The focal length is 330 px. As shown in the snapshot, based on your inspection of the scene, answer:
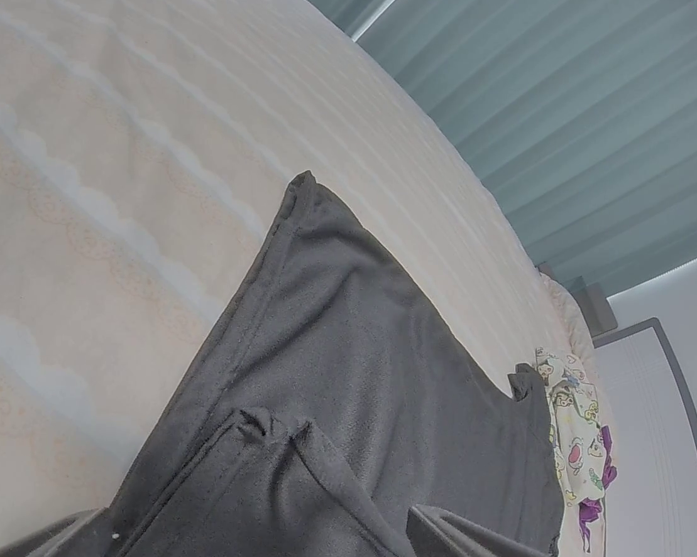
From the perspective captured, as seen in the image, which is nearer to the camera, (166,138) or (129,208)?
(129,208)

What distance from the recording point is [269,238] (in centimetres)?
21.2

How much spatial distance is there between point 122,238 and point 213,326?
0.209 ft

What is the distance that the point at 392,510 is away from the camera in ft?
0.559

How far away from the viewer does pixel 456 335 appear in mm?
374

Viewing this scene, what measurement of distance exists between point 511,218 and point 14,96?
74.28 inches

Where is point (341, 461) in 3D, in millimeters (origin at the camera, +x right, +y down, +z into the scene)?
(0, 97, 160)

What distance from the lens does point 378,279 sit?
27.8cm

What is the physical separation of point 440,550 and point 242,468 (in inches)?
3.43

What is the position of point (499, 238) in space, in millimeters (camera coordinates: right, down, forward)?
(434, -125, 957)

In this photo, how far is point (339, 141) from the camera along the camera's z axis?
402 millimetres

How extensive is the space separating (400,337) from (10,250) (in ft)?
0.838

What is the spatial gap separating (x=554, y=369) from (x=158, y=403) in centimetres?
70.2

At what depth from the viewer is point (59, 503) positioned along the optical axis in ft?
0.209

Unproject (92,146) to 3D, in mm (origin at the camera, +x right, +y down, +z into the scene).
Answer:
(-137, -85, 149)

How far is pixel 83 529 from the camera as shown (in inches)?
1.98

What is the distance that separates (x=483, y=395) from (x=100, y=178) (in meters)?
0.394

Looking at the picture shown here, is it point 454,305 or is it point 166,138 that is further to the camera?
point 454,305

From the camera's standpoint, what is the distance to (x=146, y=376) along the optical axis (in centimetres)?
11.3

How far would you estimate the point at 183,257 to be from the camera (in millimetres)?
157

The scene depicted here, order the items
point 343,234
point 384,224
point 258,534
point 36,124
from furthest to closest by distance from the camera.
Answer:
1. point 384,224
2. point 343,234
3. point 36,124
4. point 258,534

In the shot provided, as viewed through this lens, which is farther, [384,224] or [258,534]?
[384,224]

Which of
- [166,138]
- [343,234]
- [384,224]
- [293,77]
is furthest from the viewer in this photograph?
[293,77]
